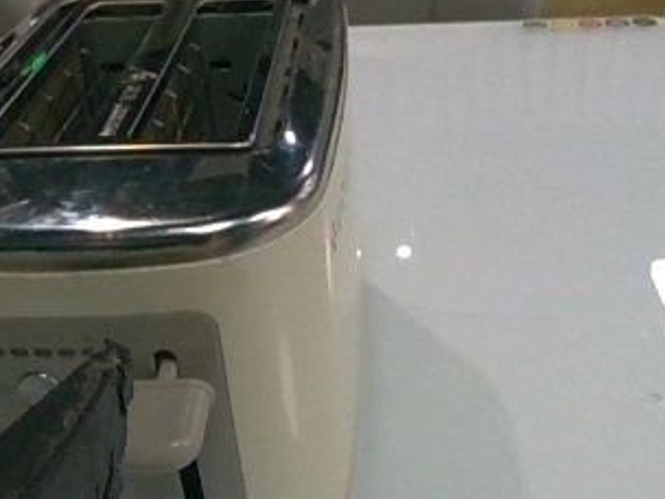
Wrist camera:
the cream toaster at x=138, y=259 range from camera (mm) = 252
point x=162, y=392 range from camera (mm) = 270
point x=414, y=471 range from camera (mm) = 418
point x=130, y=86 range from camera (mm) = 335
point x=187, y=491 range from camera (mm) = 304
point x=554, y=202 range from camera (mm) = 591
